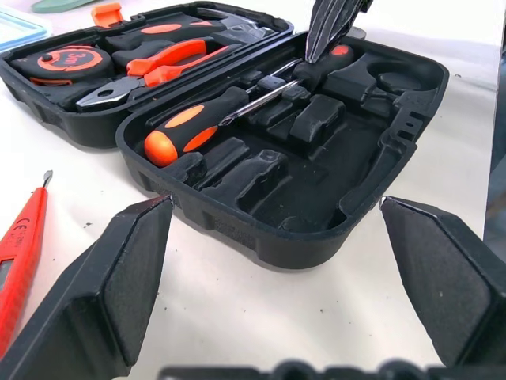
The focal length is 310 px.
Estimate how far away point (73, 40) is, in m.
0.279
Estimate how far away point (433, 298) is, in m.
0.075
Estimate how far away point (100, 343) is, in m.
0.062
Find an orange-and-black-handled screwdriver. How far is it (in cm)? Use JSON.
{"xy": [186, 131], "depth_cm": 18.3}
